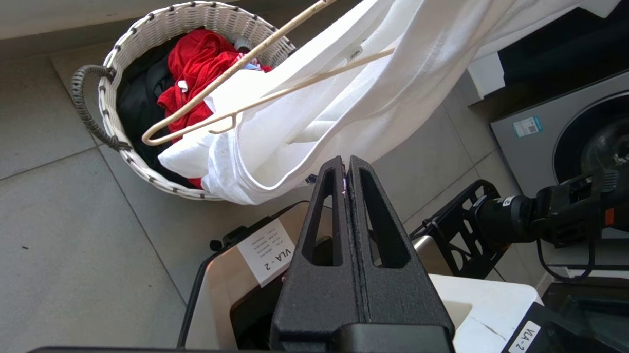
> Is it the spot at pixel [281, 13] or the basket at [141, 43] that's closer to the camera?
basket at [141, 43]
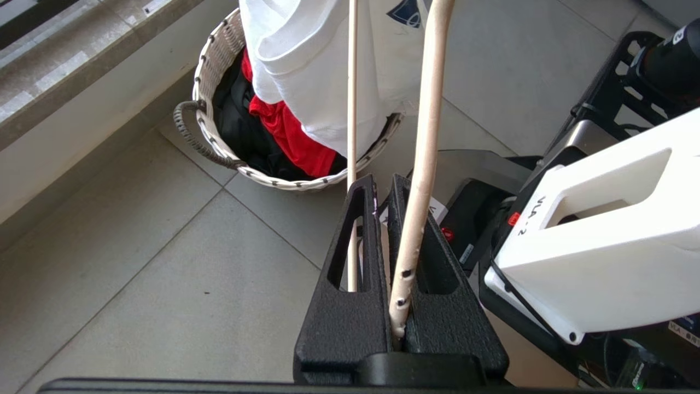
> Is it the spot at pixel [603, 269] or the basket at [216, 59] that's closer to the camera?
spot at pixel [603, 269]
